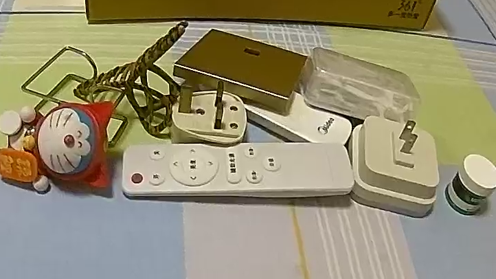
At full length, the white remote at pixel (162,169) measures close to 6 inches.
